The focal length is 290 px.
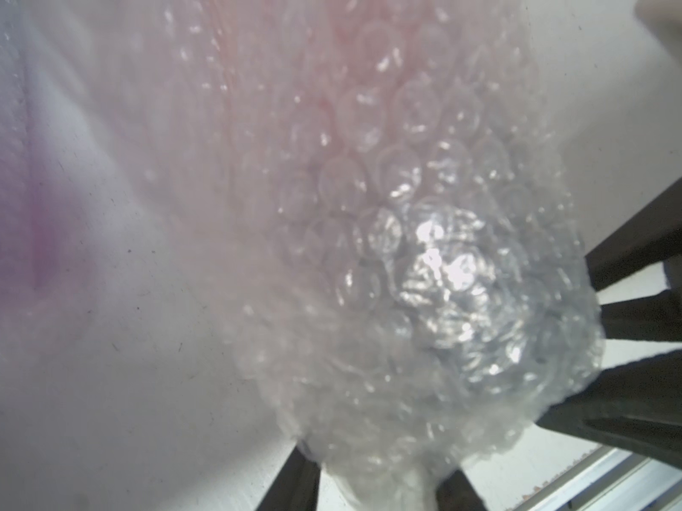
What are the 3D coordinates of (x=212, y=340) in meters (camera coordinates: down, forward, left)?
(0.043, 0.152, 0.069)

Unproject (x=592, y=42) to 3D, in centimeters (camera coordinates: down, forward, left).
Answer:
(-12.4, 17.9, -15.6)

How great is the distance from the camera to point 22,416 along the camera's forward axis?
142 mm

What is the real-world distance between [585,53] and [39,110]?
312mm

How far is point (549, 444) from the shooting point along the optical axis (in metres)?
0.166

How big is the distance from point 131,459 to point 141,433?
1.3 centimetres

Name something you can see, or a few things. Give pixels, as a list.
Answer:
- bubble wrap [411, 275]

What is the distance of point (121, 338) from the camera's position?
0.484 feet

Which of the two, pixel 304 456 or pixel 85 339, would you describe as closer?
pixel 304 456

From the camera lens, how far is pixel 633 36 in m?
0.181

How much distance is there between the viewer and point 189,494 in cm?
14.8

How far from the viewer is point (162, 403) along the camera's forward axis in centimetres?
14.8

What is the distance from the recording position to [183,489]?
0.484 ft

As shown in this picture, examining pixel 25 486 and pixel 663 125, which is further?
pixel 663 125

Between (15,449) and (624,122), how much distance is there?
1.242 feet

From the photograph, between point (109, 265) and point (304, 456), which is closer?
point (304, 456)

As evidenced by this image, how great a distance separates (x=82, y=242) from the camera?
0.487ft
